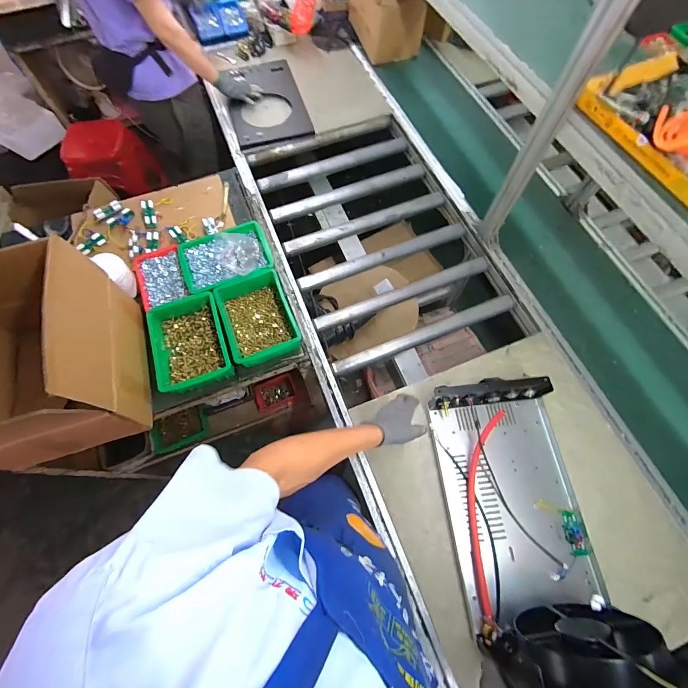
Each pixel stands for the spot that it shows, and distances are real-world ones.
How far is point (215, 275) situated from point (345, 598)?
873mm

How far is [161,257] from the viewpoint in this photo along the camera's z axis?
977 mm

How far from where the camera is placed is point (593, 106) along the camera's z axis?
0.668m

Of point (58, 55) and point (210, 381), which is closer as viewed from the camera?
point (210, 381)

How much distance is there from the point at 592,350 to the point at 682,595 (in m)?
0.590

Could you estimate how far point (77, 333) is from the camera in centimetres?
66.2

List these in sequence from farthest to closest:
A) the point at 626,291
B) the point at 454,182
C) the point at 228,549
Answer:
the point at 454,182 > the point at 626,291 > the point at 228,549

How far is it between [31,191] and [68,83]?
868 millimetres

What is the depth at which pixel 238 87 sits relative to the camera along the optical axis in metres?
1.336

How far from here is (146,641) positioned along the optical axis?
17.4cm

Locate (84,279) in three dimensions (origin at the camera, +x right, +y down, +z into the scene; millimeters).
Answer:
(-572, -142, 726)

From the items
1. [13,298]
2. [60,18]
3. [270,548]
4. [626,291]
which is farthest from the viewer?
[60,18]

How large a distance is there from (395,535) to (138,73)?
1685 millimetres

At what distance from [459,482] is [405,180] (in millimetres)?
1004

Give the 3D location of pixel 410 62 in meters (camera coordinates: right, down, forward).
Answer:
(0.301, -1.269, 1.489)

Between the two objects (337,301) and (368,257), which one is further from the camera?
(337,301)

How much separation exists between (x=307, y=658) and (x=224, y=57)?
2.004 metres

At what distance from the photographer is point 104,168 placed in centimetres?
162.0

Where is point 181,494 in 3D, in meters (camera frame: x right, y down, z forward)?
(-0.146, 0.135, 0.296)

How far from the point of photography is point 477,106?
1374mm

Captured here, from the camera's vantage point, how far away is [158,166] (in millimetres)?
1857

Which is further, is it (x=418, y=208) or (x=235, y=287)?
(x=418, y=208)

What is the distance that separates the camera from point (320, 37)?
1494mm
